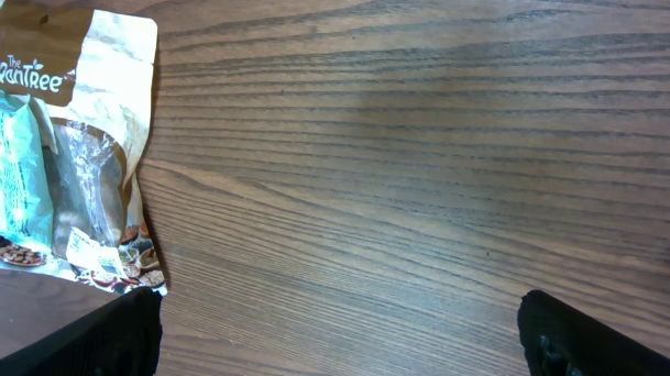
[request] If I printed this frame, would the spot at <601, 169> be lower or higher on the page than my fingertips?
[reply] higher
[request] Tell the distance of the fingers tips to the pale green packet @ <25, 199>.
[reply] 11.4 inches
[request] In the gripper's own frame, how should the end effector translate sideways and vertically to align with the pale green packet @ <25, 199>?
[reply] 9.4 inches to the left and 2.0 inches down
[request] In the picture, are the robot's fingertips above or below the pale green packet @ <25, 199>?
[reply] below
